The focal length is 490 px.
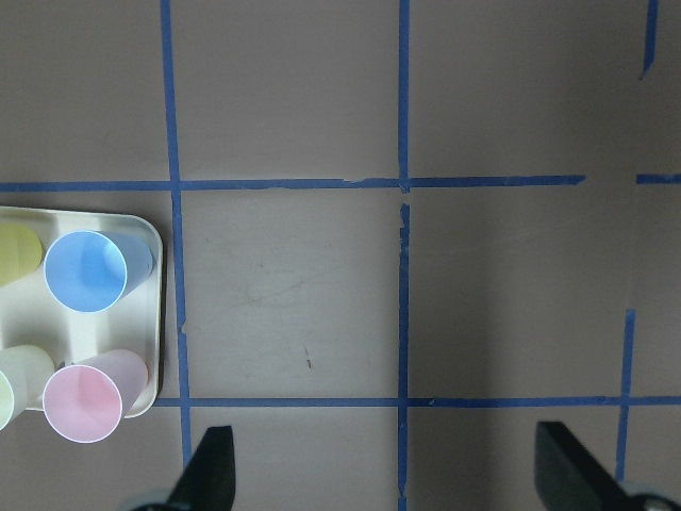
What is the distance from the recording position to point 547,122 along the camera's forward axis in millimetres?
502

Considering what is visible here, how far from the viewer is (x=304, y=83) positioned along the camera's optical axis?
50.3cm

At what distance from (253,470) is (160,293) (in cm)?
22.6

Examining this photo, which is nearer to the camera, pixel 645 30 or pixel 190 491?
pixel 190 491

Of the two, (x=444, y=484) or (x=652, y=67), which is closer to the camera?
(x=652, y=67)

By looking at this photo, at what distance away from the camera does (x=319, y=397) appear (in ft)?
1.795

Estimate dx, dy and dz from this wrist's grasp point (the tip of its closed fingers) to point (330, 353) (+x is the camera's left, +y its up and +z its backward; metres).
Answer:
(0.027, -0.048, -0.380)

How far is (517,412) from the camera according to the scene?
544mm

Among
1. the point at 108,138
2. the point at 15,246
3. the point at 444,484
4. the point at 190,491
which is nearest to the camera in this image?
the point at 190,491

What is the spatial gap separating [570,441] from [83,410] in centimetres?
50.2

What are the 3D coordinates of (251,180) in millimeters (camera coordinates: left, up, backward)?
(96, 81, -517)

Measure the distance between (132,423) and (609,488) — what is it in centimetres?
55.1

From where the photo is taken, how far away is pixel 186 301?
1.757 feet

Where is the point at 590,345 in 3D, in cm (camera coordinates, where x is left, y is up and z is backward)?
(-26.6, -9.5, -53.2)

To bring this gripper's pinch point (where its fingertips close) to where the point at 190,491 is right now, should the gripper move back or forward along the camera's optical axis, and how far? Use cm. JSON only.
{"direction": "back", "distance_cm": 4.8}

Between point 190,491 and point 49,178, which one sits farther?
point 49,178

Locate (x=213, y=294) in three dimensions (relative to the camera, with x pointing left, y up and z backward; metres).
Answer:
(0.141, -0.040, -0.534)

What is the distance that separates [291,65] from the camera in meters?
0.501

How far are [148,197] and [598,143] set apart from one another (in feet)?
1.542

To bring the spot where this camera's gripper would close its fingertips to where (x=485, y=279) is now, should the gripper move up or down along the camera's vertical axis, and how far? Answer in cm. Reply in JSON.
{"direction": "up", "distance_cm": 3.4}

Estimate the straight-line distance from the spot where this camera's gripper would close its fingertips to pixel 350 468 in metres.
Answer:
0.436

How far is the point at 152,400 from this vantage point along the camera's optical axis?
1.775ft

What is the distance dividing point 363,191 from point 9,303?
1.327 feet

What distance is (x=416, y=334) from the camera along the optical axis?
1.754ft

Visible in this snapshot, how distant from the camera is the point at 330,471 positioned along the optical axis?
0.558 meters

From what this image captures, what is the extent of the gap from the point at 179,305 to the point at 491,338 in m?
0.340

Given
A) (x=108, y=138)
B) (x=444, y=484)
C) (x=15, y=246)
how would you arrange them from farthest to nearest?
(x=444, y=484), (x=108, y=138), (x=15, y=246)
